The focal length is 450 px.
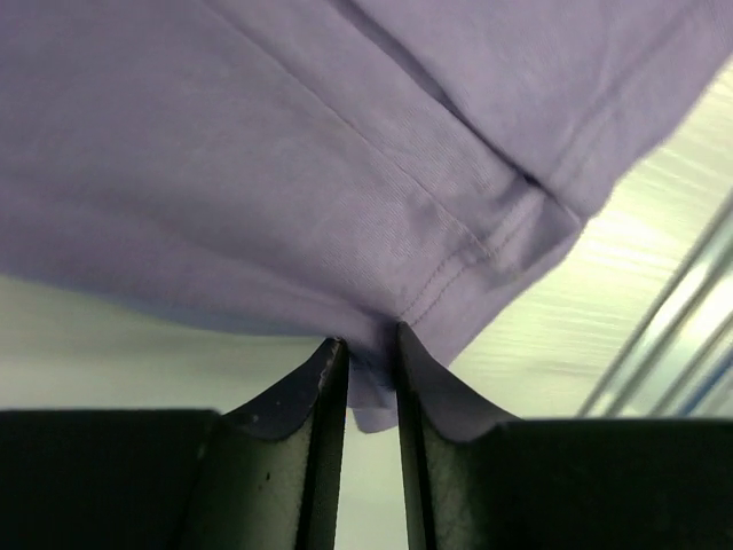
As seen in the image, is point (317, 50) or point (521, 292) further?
point (521, 292)

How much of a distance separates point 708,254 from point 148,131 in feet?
0.656

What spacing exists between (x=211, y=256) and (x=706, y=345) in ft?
0.710

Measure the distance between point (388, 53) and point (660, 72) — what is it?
3.27 inches

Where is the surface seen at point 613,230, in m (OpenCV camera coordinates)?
(0.085, -0.016, 0.158)

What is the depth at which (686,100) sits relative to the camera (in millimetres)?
137

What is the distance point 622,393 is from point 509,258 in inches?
4.39

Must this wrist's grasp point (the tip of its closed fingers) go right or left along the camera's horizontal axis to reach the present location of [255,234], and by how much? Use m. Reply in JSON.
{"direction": "left", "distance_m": 0.031}

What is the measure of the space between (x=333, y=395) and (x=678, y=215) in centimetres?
14.4

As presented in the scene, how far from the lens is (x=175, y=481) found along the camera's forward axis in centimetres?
3.1

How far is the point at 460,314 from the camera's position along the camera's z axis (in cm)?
15.6

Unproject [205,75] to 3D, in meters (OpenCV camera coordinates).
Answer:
(-0.039, -0.047, 0.103)

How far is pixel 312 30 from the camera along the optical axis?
10.4 centimetres

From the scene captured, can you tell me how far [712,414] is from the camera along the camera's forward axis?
0.232 m

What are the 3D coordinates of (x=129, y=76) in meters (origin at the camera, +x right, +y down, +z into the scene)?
(-0.054, -0.045, 0.099)

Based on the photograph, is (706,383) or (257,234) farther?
(706,383)

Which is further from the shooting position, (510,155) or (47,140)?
(510,155)

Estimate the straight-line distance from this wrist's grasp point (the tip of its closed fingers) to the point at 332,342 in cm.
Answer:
2.5

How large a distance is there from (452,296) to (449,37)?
0.078m

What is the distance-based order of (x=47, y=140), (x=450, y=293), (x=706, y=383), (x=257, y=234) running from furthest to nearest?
(x=706, y=383)
(x=450, y=293)
(x=257, y=234)
(x=47, y=140)

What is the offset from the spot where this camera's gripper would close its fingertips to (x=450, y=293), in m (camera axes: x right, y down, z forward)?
(0.028, -0.013, 0.002)

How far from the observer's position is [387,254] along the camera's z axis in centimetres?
13.8

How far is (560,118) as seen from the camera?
0.433 feet

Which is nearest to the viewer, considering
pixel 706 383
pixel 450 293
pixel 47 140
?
pixel 47 140

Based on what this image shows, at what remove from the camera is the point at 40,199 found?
0.349 feet

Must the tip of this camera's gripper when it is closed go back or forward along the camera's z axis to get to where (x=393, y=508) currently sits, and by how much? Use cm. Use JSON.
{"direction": "forward", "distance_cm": 6.4}

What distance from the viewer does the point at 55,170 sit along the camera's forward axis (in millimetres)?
104
